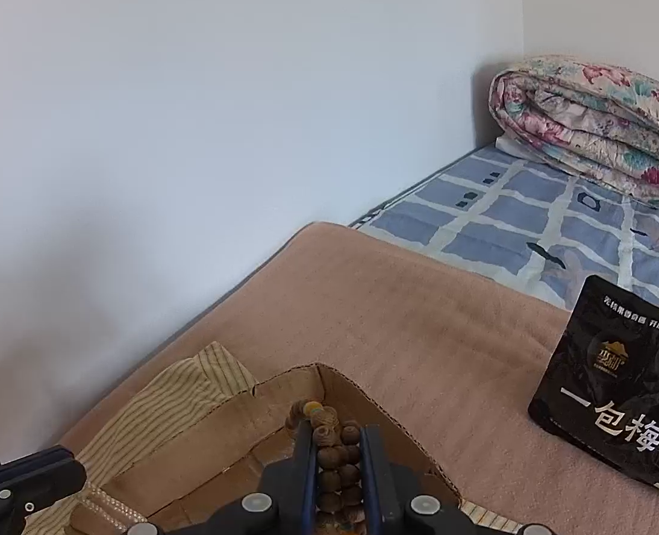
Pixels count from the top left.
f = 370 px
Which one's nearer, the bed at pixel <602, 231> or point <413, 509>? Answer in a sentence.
Out of the bed at pixel <602, 231> and point <413, 509>, closest to the camera is point <413, 509>.

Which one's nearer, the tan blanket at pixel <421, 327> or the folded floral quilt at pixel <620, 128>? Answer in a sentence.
Out of the tan blanket at pixel <421, 327> and the folded floral quilt at pixel <620, 128>, closest to the camera is the tan blanket.

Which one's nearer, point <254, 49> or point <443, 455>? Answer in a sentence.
Out of point <254, 49> and point <443, 455>, closest to the camera is point <443, 455>.

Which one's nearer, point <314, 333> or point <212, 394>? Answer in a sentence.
Out of point <314, 333> and point <212, 394>, closest to the camera is point <212, 394>.

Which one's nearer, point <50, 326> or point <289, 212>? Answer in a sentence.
Out of point <50, 326> and point <289, 212>, closest to the camera is point <50, 326>.

